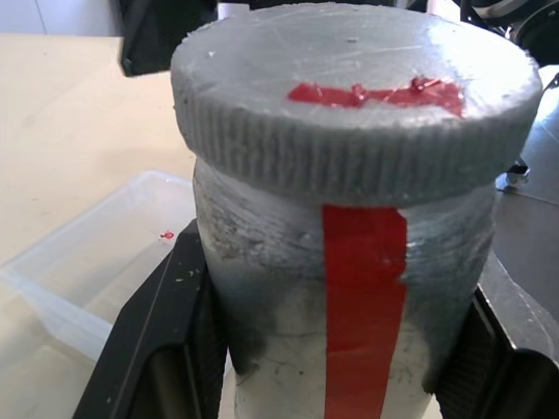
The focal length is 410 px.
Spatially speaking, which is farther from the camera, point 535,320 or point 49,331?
point 49,331

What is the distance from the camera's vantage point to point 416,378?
6.7 cm

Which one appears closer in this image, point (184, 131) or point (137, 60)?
point (184, 131)

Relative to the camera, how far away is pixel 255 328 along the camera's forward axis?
0.065 m

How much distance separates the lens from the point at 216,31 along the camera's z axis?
6.6cm

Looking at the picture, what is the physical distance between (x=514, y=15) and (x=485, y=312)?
26.3 cm

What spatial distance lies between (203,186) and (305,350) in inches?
1.14

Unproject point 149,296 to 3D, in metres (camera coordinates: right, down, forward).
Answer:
(-0.021, 0.014, 0.066)

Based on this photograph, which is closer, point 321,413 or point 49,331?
point 321,413

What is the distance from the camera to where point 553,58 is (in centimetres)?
26.0

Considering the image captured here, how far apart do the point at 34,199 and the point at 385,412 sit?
1.031ft

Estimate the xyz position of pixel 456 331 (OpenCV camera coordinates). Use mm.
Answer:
(28, 19, 65)

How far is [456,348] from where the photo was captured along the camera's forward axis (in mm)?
68

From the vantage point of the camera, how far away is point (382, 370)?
0.063m

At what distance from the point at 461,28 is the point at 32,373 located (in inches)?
8.91

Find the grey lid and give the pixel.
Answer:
[355, 101]

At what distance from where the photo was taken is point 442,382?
2.89 inches

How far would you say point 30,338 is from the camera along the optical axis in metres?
0.214
